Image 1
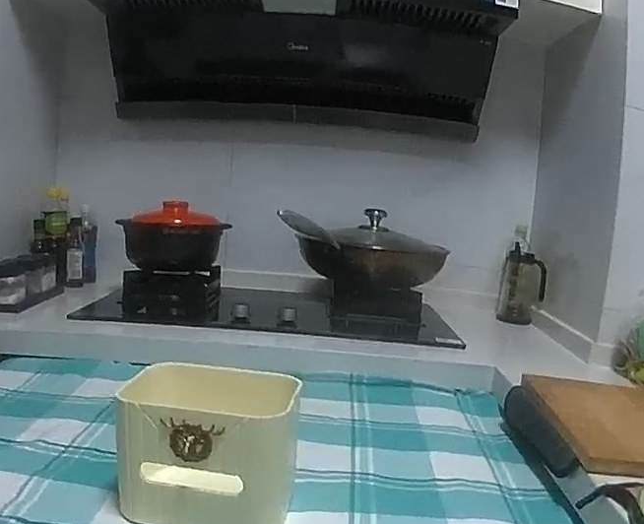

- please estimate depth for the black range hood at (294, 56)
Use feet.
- 4.3 ft.
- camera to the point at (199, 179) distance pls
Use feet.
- 5.0 ft.
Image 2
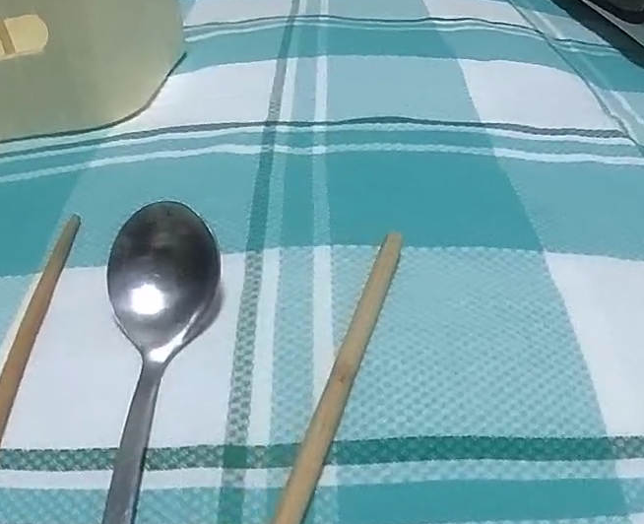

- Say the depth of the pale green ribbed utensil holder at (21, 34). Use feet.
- 0.8 ft.
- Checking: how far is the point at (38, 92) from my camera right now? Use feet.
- 0.9 ft.
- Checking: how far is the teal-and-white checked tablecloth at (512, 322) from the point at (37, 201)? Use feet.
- 0.6 ft.
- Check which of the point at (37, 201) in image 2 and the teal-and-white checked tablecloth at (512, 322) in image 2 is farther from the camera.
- The point at (37, 201) in image 2.
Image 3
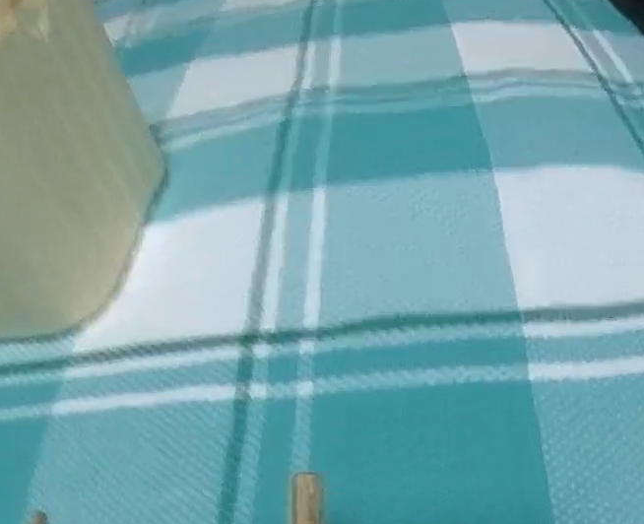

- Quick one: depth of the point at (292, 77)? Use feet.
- 1.2 ft.
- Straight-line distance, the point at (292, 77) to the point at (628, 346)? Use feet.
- 0.8 ft.
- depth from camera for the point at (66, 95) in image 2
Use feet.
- 0.9 ft.
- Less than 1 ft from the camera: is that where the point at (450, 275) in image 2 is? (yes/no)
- Yes.
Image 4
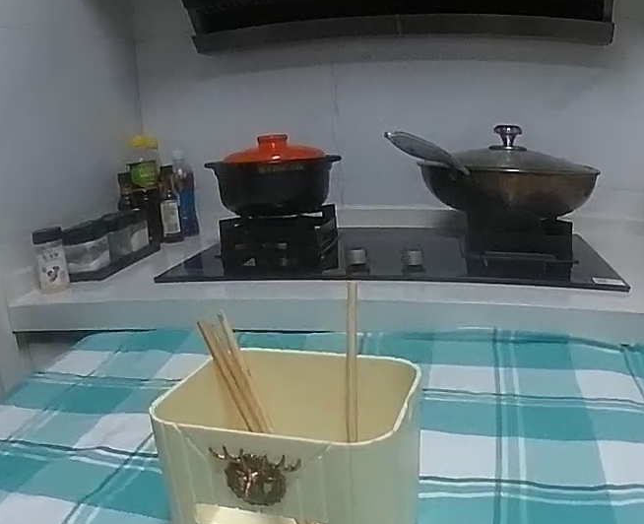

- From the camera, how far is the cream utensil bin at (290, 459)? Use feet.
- 1.1 ft.
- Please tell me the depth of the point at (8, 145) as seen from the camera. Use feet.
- 3.1 ft.
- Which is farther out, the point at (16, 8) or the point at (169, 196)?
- The point at (169, 196).
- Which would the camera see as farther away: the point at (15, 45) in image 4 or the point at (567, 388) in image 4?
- The point at (15, 45) in image 4.
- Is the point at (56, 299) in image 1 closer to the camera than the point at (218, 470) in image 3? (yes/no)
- No.
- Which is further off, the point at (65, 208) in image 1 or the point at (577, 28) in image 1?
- The point at (65, 208) in image 1.
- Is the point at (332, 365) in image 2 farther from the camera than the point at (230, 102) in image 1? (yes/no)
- No.
